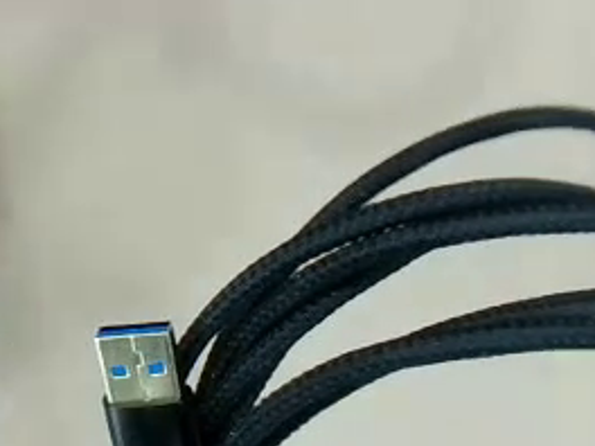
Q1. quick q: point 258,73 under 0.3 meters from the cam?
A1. No.

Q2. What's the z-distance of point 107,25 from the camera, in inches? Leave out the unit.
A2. 14.7

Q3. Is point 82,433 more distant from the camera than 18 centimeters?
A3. Yes.

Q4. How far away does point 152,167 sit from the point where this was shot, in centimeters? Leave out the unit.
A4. 38.8

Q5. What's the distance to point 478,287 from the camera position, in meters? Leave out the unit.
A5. 0.414

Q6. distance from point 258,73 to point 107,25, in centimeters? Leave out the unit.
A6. 7.5

